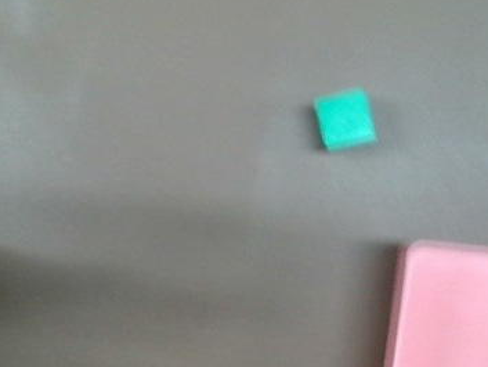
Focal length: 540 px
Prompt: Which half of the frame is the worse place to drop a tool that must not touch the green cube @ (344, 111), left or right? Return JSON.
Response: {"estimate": "right"}

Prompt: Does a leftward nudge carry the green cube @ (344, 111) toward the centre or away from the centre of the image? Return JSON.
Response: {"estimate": "toward the centre"}

